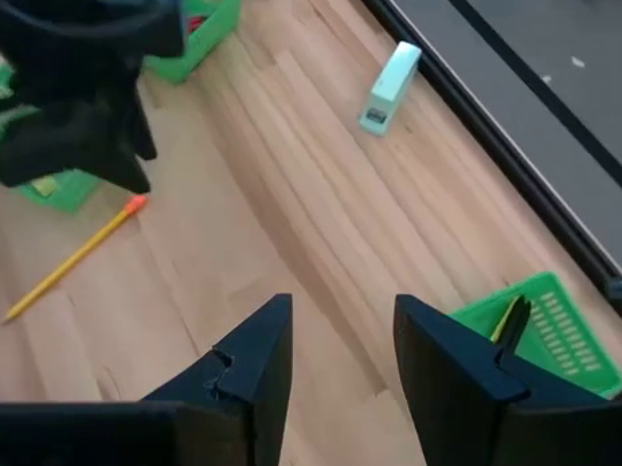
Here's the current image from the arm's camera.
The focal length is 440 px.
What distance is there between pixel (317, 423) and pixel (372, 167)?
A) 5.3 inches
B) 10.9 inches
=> B
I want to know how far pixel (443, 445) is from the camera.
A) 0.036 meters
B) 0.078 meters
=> B
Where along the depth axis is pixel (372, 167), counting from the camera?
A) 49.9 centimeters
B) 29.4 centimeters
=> A
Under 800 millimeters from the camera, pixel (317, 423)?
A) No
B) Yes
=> B
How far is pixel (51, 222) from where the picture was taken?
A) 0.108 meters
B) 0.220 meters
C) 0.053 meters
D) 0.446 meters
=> D
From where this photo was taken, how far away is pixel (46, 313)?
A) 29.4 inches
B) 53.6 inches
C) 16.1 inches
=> C
